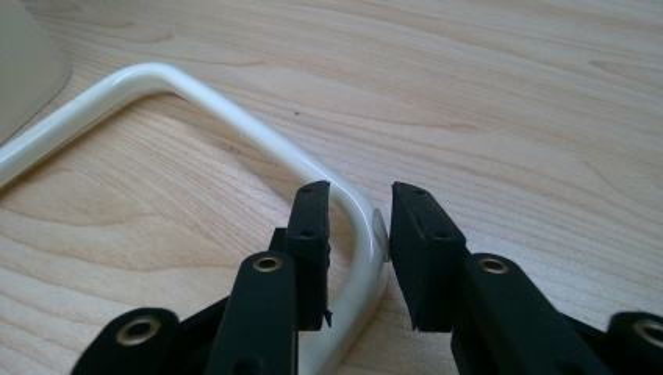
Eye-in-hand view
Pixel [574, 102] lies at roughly 154 millimetres from the camera.
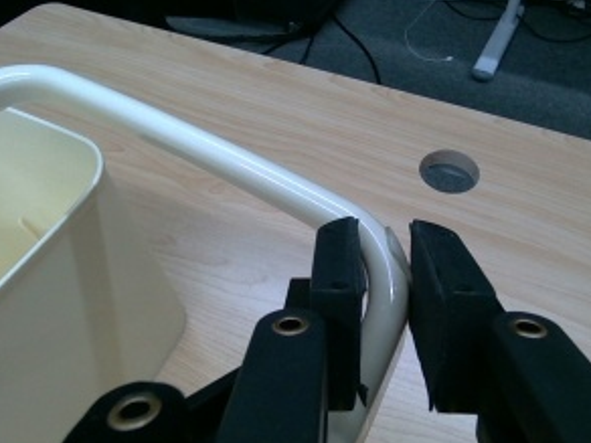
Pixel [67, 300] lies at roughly 193 millimetres from the camera.
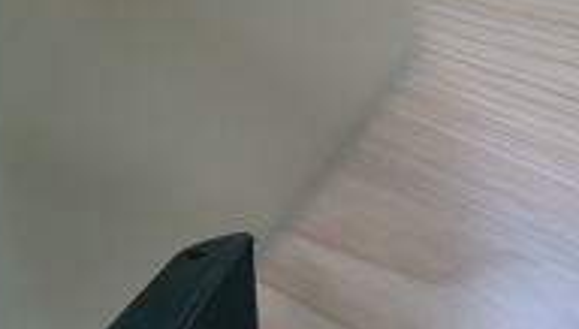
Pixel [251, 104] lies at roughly 116 millimetres from the camera.
